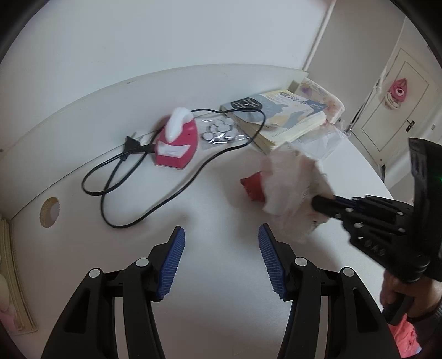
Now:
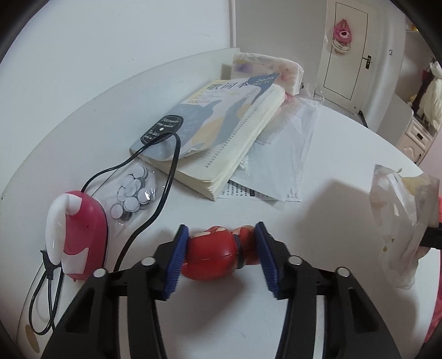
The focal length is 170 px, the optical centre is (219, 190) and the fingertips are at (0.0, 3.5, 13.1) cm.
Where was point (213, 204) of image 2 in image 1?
[265, 157]
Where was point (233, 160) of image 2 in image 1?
[286, 140]
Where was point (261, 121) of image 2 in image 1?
[306, 129]
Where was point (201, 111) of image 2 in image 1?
[274, 106]
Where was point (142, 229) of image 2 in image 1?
[224, 151]
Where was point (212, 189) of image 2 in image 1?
[272, 148]
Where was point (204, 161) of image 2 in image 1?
[271, 133]
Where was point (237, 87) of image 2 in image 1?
[299, 102]
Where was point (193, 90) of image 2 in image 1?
[269, 89]
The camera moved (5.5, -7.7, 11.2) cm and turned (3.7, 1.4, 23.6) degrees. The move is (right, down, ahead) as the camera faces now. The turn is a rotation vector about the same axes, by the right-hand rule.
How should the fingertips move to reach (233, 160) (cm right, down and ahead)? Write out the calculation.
Same point in image 1: (286, 140)
Lens distortion: too large to triangulate
Depth ≈ 16.5 cm
Right of the camera = (x - centre x) · depth / focal length = (233 - 219) · 16.5 / 170 = 1.4 cm
Down from the camera = (y - centre y) · depth / focal length = (160 - 190) · 16.5 / 170 = -2.9 cm
Offset = (right, down, depth) - fingertips = (1.4, -2.9, 16.5) - (0.0, 3.5, 13.1) = (1.4, -6.4, 3.4) cm
Would closing now pinch that exact spot? no
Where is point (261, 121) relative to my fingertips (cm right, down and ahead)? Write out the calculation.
Same point in image 1: (306, 129)
Lens distortion: too large to triangulate
Depth ≈ 18.9 cm
Right of the camera ≈ 5.1 cm
Down from the camera ≈ -8.2 cm
Offset = (right, down, depth) - fingertips = (5.1, -8.2, 18.9) - (0.0, 3.5, 13.1) = (5.1, -11.7, 5.8) cm
Would closing now pinch that exact spot? no
